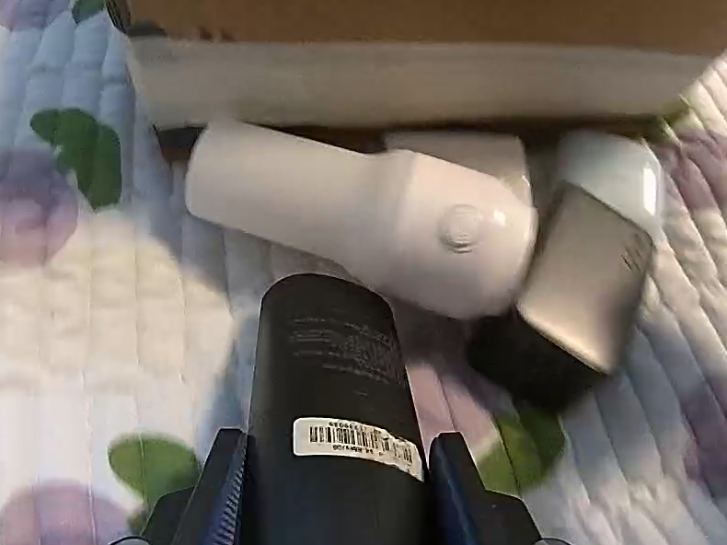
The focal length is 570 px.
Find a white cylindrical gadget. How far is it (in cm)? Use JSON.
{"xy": [439, 236], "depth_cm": 14.5}
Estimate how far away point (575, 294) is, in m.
0.159
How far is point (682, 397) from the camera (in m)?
0.172
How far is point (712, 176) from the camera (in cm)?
20.4
